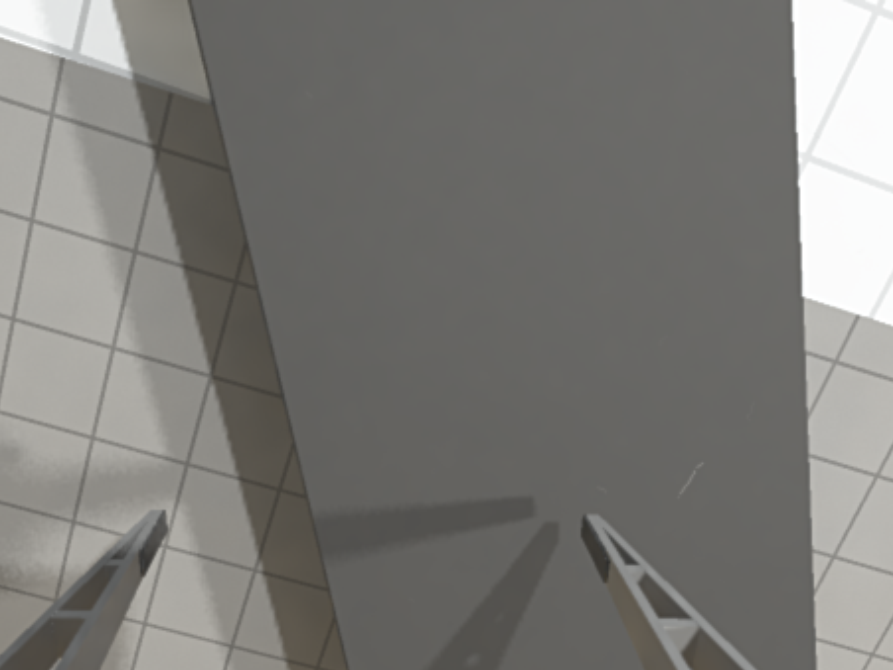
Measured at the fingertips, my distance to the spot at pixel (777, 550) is 99mm.
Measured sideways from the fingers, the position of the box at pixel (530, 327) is 34mm right.
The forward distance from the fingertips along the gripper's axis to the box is 13mm.
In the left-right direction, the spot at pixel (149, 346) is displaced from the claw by 63mm left.
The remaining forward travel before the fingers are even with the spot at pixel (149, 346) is 50mm.
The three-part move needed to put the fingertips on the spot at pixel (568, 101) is 39mm right, 88mm up and 17mm forward.
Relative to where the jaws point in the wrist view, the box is 42mm up.
